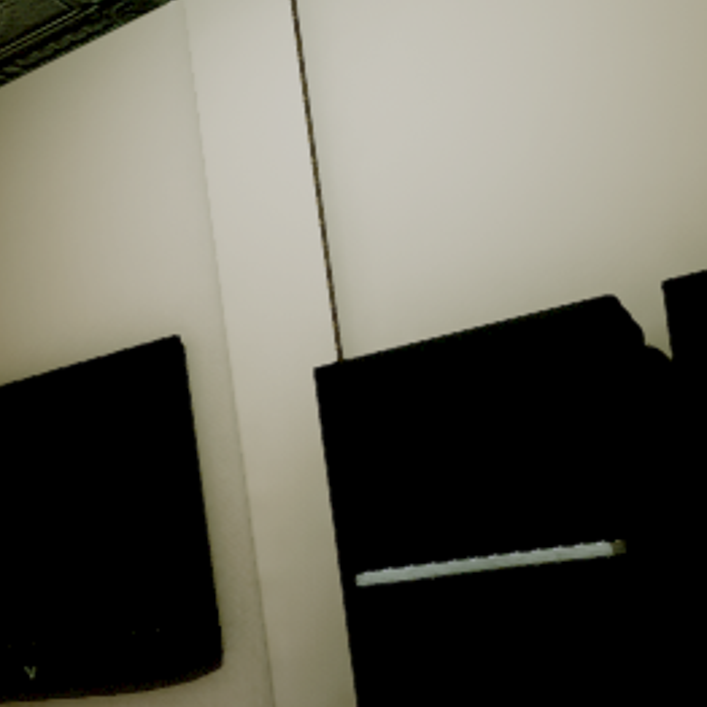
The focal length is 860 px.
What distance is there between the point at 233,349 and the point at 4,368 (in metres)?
0.82

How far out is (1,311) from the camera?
8.66ft

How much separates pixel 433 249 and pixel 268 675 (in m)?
1.09

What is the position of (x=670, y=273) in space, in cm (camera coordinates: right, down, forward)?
(64, -14, 179)

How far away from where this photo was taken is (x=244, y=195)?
227 cm

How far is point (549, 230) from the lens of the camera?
192cm

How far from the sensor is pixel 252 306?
7.24 feet

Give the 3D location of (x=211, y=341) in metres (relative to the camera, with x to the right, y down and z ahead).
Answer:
(-0.36, -0.01, 2.28)

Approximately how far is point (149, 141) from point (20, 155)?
47 cm

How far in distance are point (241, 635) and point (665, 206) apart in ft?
4.52

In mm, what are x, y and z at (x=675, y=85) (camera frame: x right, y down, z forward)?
(644, -508, 1853)

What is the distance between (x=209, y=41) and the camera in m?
2.39

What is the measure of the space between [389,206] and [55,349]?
1066 millimetres

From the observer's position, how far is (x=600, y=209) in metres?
1.88

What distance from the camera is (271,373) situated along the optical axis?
2152 mm

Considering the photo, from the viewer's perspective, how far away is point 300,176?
7.22 feet

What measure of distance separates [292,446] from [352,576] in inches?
21.8

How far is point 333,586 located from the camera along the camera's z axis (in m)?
1.98
